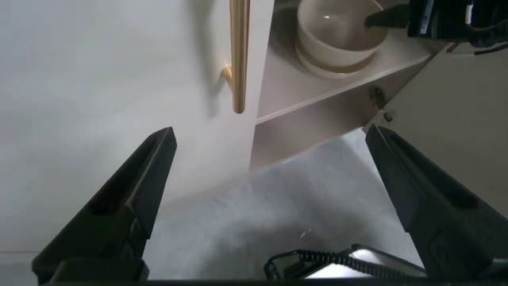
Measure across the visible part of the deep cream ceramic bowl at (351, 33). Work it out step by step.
True size ≈ 14.4 cm
Edges: (298, 33), (386, 33)
Apparent size = 386 − 298 = 88 px
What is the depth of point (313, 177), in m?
0.800
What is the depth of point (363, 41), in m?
0.450
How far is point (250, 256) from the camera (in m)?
0.711
